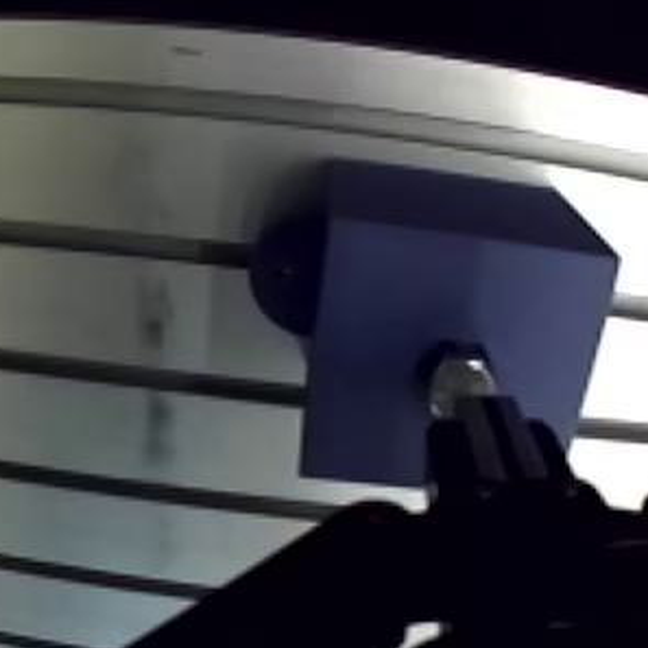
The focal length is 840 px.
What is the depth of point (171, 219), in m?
0.27
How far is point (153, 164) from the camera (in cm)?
26.4
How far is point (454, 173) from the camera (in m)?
0.27
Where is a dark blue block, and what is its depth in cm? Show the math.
Pixel: (468, 262)
Edges: (318, 318), (596, 346)
Size in the image = sqrt((596 - 318)**2 + (346 - 318)**2) = 279 px
Physical size ~ 7.3 cm
Depth = focal length * physical size / size in the image = 840 * 7.3 / 279 = 22.0 cm
